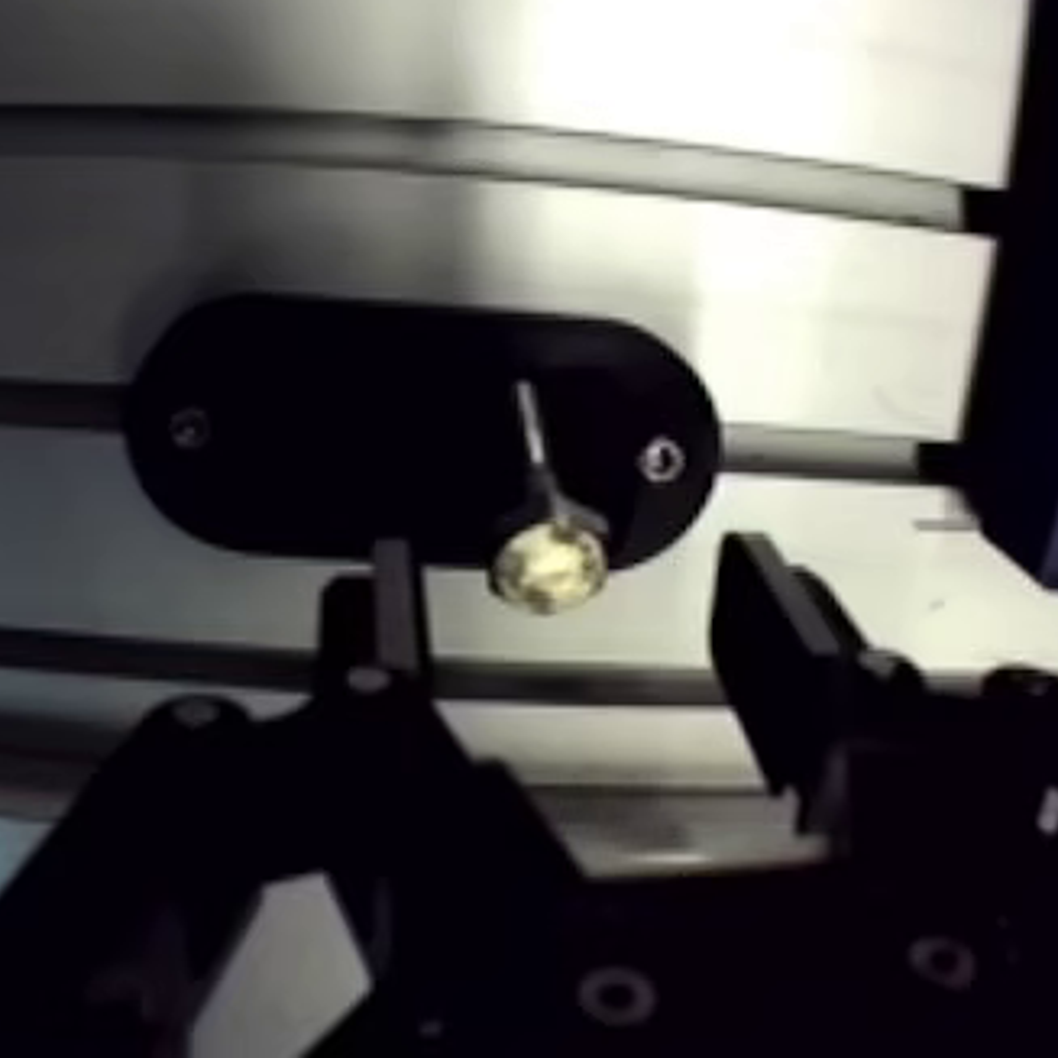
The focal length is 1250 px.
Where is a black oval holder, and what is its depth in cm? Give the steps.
Position in the image: (283, 425)
Edge pixels: (120, 416), (724, 452)
Span in the image = √((724 - 120)² + (452 - 416)²) = 605 px
Physical span ≈ 10.6 cm
Depth = focal length × physical span / span in the image = 1250 × 10.6 / 605 = 21.9 cm
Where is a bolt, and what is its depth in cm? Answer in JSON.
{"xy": [545, 554], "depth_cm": 17.5}
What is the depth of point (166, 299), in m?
0.215
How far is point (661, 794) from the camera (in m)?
0.247
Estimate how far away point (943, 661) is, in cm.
23.7
